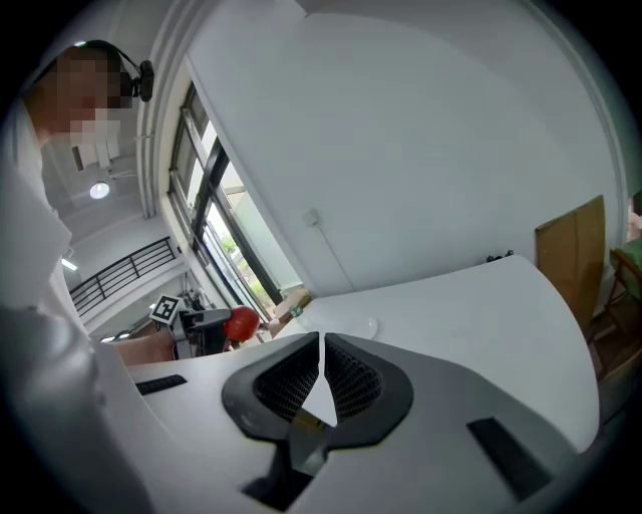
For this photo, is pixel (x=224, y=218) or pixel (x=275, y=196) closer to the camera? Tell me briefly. The nearer one is pixel (x=275, y=196).
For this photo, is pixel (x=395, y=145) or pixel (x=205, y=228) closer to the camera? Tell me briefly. The nearer one is pixel (x=395, y=145).
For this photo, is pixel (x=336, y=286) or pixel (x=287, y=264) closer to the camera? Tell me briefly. The nearer one is pixel (x=336, y=286).
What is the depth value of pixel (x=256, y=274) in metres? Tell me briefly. About 1.88 m.
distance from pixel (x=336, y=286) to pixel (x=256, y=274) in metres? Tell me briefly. 1.30 m or so.
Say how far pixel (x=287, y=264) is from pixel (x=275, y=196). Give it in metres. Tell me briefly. Somewhere around 0.80 m.
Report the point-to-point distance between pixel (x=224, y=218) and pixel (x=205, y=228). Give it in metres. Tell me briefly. It comes to 1.02 m.
